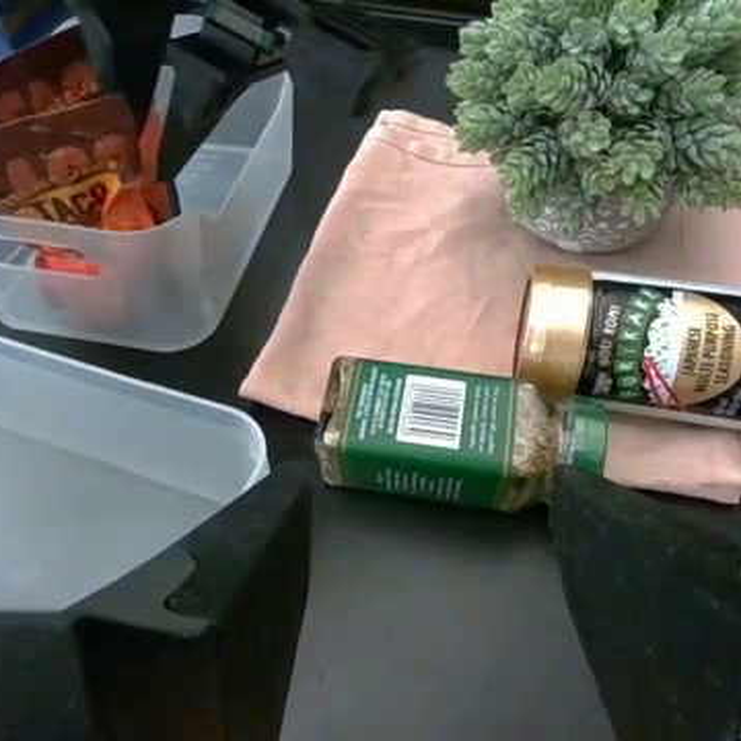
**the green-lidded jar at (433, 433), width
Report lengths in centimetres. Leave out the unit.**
5.0

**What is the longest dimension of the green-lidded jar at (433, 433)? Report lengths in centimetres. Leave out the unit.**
10.6

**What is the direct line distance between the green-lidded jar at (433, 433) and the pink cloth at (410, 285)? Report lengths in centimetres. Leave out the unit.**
12.5

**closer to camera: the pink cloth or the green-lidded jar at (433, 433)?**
green-lidded jar

